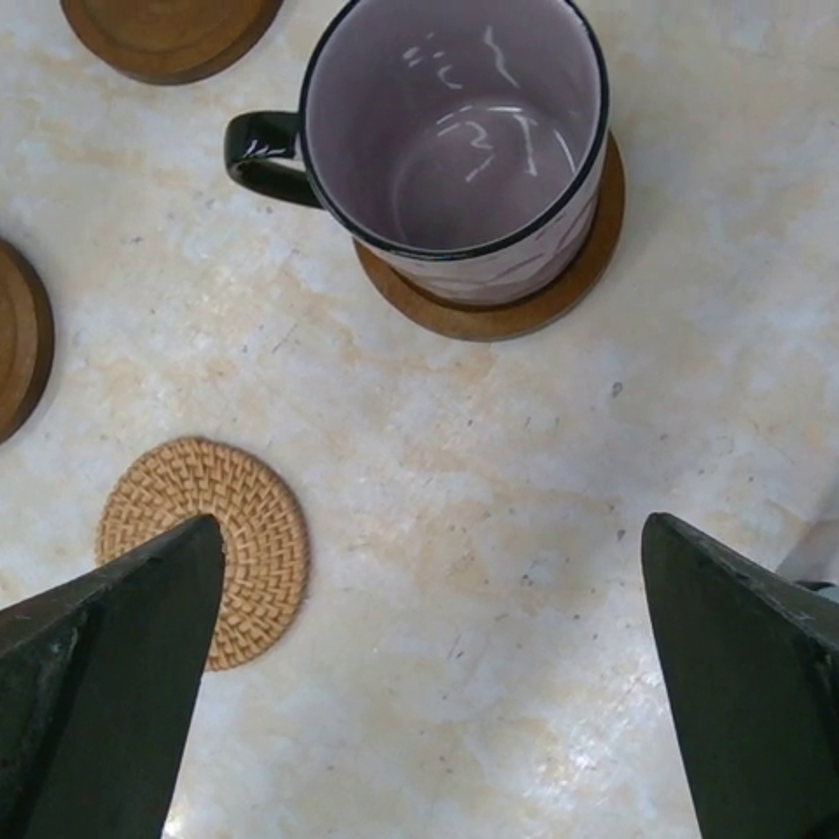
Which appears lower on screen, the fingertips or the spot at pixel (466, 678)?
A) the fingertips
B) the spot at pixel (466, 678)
B) the spot at pixel (466, 678)
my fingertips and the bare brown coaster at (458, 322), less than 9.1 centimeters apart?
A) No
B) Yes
A) No
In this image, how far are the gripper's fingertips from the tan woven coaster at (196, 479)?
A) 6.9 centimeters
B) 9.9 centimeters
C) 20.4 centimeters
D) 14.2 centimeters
C) 20.4 centimeters
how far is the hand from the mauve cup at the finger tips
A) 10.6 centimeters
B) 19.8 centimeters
B) 19.8 centimeters
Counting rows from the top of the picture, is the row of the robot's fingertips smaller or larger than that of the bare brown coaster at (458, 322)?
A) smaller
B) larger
B) larger
